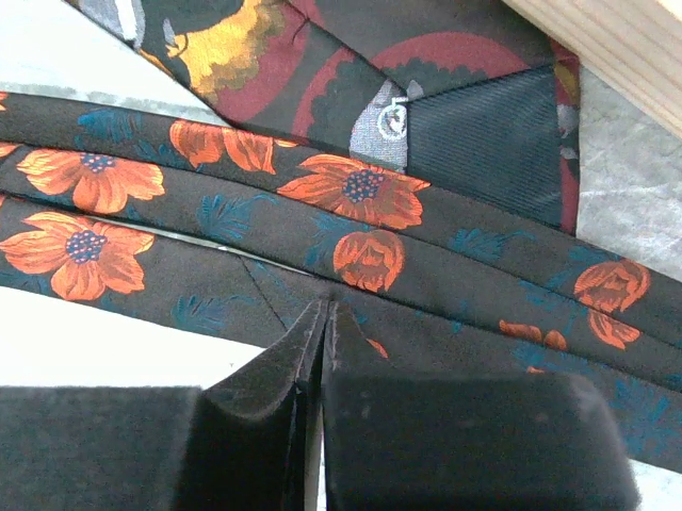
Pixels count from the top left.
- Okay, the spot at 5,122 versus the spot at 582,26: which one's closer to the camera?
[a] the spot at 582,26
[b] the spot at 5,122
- [a] the spot at 582,26
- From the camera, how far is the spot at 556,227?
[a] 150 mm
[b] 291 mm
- [a] 150 mm
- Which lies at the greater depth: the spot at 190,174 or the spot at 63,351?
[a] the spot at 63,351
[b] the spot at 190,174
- [a] the spot at 63,351
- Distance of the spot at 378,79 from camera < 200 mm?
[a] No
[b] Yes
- [b] Yes
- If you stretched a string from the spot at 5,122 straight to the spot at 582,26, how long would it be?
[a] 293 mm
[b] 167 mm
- [b] 167 mm
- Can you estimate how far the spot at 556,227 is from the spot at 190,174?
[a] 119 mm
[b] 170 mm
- [a] 119 mm
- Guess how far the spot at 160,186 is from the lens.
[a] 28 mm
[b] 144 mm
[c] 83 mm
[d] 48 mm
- [b] 144 mm
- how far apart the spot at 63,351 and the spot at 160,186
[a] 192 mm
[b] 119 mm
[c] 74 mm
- [c] 74 mm
